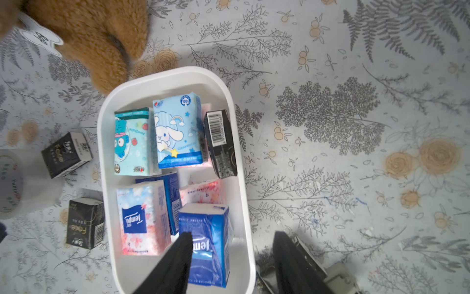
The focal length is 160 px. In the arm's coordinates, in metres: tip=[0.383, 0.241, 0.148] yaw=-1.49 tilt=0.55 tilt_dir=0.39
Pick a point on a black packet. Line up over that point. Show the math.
Black packet: at (217, 130)
Spot straight below the gripper: (246, 207)
Offset right in the image ≈ -0.026 m
Offset up in the image ≈ 0.069 m
Image right, in the arm's axes = (cos(yaw), sin(yaw)) = (cos(-1.49), sin(-1.49)) = (0.081, -0.997)
Image up, in the arm's axes = (-sin(yaw), cos(yaw)) = (0.997, 0.081)
Move = offset right × image right + offset up × image up = -0.026 × (0.081, -0.997) + 0.069 × (0.997, 0.081) = (0.067, 0.032) m
New position = tip + move = (0.383, 0.241) + (0.067, 0.032) = (0.450, 0.273) m
Length of the move = √(0.067² + 0.032²) = 0.074 m
Lined up already (within 0.02 m)? 0.074 ≥ 0.02, so no
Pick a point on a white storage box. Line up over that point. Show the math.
White storage box: at (182, 81)
Spot straight below the gripper: (246, 207)
Offset right in the image ≈ -0.072 m
Offset up in the image ≈ 0.124 m
Image right, in the arm's axes = (cos(yaw), sin(yaw)) = (cos(-1.49), sin(-1.49)) = (0.081, -0.997)
Image up, in the arm's axes = (-sin(yaw), cos(yaw)) = (0.997, 0.081)
Move = offset right × image right + offset up × image up = -0.072 × (0.081, -0.997) + 0.124 × (0.997, 0.081) = (0.118, 0.082) m
New position = tip + move = (0.383, 0.241) + (0.118, 0.082) = (0.501, 0.323) m
Length of the move = √(0.118² + 0.082²) = 0.144 m
Lined up already (within 0.02 m)? 0.144 ≥ 0.02, so no
